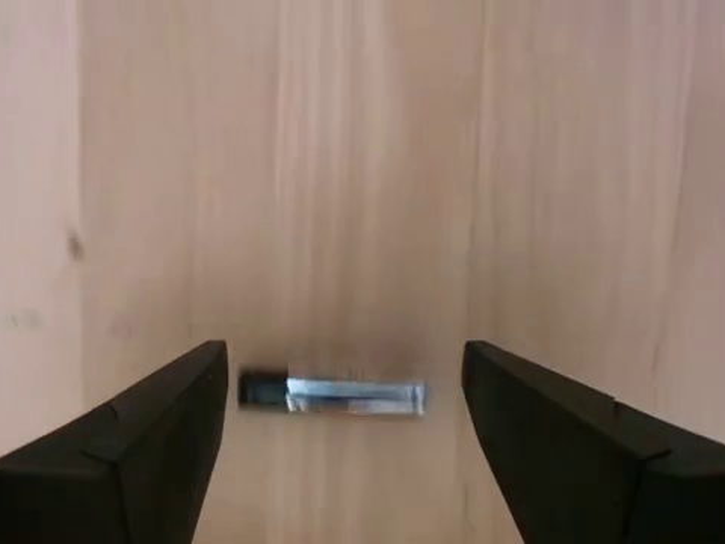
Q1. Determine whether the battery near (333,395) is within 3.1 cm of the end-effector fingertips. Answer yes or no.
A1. yes

